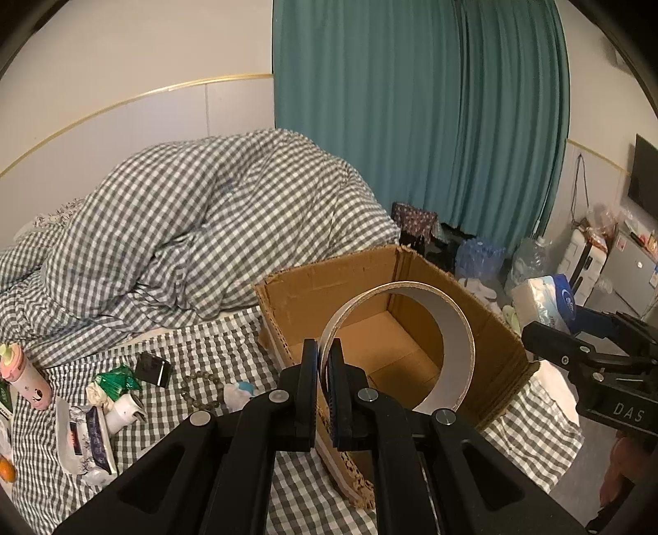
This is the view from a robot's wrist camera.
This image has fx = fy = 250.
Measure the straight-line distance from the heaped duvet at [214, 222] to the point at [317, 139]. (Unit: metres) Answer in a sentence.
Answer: The direct distance between the heaped duvet at [214, 222] and the point at [317, 139] works out to 1.120 m.
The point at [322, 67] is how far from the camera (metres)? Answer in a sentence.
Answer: Seen from the camera, the point at [322, 67] lies at a depth of 1.008 m.
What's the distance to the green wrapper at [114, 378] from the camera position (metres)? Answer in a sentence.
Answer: Along the camera's viewing axis, the green wrapper at [114, 378] is 0.296 m out.
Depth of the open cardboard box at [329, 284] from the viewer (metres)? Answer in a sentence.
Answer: Measured from the camera, the open cardboard box at [329, 284] is 0.358 m away.
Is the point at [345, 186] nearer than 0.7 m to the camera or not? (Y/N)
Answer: Y
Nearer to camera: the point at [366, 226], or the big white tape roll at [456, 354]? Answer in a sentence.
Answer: In the depth comparison of the point at [366, 226] and the big white tape roll at [456, 354], the closer one is the big white tape roll at [456, 354].
